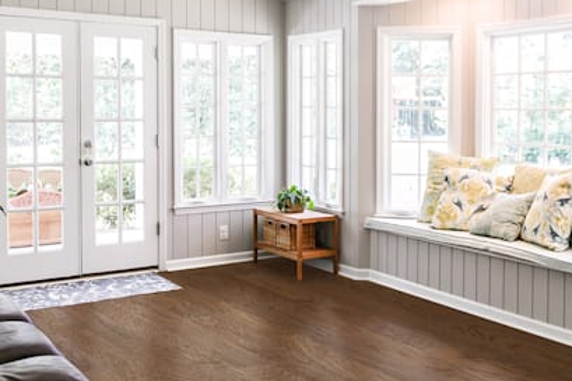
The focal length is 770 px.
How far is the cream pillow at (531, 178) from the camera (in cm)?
530.9
